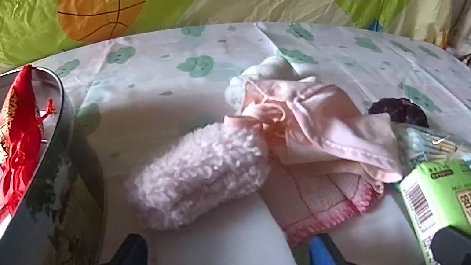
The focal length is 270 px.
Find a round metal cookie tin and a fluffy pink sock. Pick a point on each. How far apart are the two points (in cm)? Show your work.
Round metal cookie tin: at (77, 183), depth ~ 12.2 cm
Fluffy pink sock: at (191, 174), depth ~ 10.8 cm
Gap in the image plane ~ 6.2 cm
Depth gap = 12.2 - 10.8 = 1.4 cm
Straight-line distance = sqrt(gap in the image plane**2 + depth gap**2) = sqrt(6.2**2 + 1.4**2) = 6.4 cm
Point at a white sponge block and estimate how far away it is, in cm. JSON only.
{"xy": [226, 263], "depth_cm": 10.7}
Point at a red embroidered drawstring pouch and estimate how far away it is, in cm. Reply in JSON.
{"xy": [15, 136], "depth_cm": 14.2}
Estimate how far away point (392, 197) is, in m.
0.155
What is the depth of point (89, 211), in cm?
13.1
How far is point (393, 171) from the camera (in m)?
0.124
